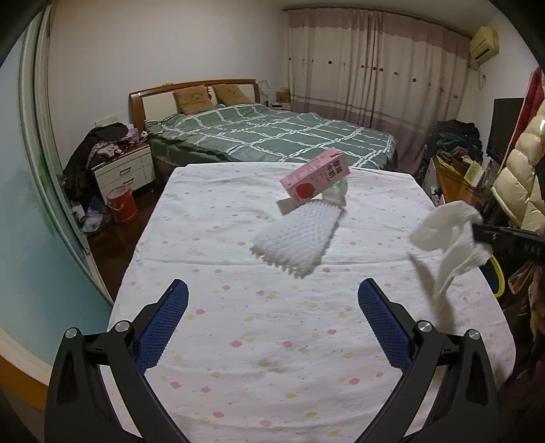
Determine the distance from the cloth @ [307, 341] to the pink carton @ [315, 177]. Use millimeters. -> 265 millimeters
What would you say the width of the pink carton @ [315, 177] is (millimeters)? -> 59 millimeters
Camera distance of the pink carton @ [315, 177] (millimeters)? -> 355 millimeters
